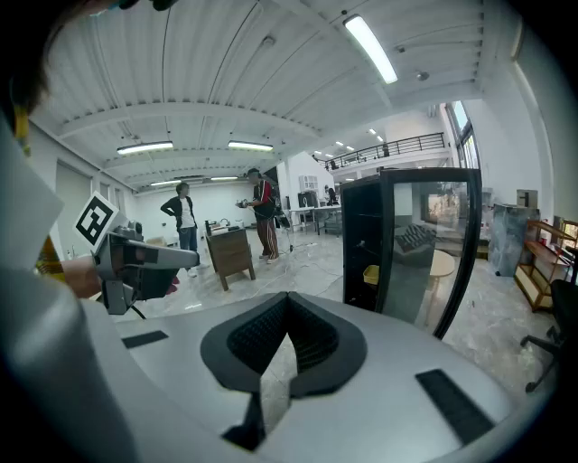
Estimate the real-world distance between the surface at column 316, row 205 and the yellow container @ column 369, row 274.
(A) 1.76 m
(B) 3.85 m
(B)
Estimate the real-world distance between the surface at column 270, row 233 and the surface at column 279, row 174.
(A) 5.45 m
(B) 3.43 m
(B)
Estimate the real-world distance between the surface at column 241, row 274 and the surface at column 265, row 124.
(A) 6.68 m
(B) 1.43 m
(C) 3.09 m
(C)
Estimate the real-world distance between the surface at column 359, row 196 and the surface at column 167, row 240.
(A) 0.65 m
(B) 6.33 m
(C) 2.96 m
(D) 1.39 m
(B)
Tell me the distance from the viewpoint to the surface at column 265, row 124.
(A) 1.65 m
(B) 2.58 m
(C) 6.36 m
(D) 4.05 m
(B)
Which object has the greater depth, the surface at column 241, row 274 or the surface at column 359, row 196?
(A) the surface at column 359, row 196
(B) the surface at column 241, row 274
(B)
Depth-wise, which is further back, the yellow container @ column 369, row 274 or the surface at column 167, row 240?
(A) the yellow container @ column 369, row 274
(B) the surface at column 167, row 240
(B)
